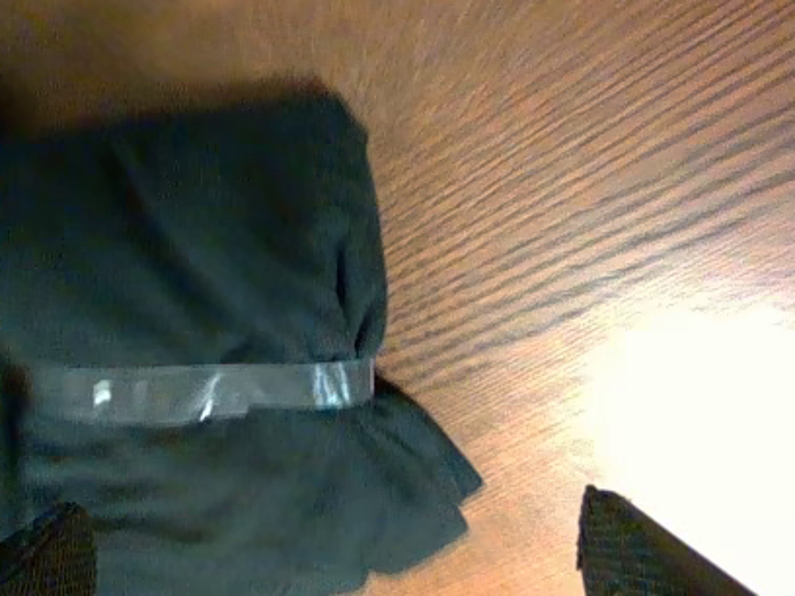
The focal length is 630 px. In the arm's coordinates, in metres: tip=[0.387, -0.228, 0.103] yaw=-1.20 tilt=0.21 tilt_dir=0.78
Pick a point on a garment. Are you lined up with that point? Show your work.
Garment: at (164, 238)
Where the gripper would land: (334, 365)
Offset right in the image ~ -0.045 m
Offset up in the image ~ 0.035 m
Image right, in the arm's axes = (cos(yaw), sin(yaw)) = (cos(-1.20), sin(-1.20)) = (0.362, -0.932)
Image up, in the arm's axes = (-sin(yaw), cos(yaw)) = (0.932, 0.362)
Move = offset right * image right + offset up * image up = -0.045 * (0.362, -0.932) + 0.035 * (0.932, 0.362) = (0.016, 0.055) m
Target = tip + move = (0.387, -0.228) + (0.016, 0.055) = (0.403, -0.173) m
Length of the move = sqrt(0.016**2 + 0.055**2) = 0.057 m
Lined up (within 0.02 m)? 0.057 >= 0.02, so no
